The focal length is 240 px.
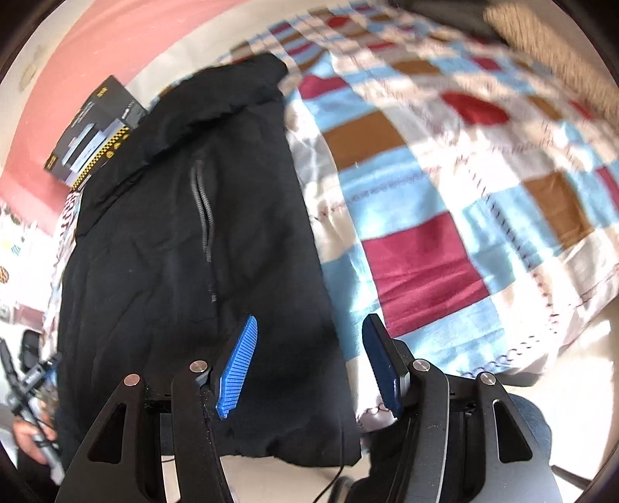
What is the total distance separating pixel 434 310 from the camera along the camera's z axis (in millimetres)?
125

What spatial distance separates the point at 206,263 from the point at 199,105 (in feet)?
0.759

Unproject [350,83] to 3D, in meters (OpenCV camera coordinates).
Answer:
(0.059, -0.247, 0.264)

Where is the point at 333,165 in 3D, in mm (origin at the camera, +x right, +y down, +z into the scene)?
(24, -87, 208)

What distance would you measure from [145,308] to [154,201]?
12.5 cm

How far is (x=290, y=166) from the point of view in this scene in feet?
0.652

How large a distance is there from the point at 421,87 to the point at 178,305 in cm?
36.0

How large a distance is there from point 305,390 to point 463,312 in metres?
0.101

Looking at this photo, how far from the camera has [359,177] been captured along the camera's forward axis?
0.189 m

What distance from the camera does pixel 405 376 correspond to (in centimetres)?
6.5

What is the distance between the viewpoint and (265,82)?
0.261 metres

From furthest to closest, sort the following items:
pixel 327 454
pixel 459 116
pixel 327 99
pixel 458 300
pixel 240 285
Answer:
pixel 327 99 → pixel 459 116 → pixel 240 285 → pixel 458 300 → pixel 327 454

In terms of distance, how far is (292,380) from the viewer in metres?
0.117

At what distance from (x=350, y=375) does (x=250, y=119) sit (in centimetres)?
26.4

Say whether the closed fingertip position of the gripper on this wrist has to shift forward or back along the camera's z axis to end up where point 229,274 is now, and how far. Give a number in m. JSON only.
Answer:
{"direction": "forward", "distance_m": 0.036}

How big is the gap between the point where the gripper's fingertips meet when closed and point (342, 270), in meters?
0.045

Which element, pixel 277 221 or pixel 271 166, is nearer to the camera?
pixel 277 221

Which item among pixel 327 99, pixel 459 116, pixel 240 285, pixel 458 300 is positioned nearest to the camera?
pixel 458 300

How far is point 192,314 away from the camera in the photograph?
156 mm

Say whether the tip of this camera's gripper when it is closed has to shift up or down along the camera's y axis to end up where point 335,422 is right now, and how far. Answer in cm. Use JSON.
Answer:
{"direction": "down", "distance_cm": 5.0}

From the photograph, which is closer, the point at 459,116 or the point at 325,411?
the point at 325,411

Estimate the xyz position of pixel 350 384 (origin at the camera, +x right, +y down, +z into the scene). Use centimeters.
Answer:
(2.4, 6.9, 11.7)

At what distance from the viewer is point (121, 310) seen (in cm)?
17.9

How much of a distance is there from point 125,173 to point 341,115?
0.338m

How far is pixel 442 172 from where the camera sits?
6.40 inches

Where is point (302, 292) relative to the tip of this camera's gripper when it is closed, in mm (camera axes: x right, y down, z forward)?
(-4, -18, 7)

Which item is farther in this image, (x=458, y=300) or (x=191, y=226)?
(x=191, y=226)
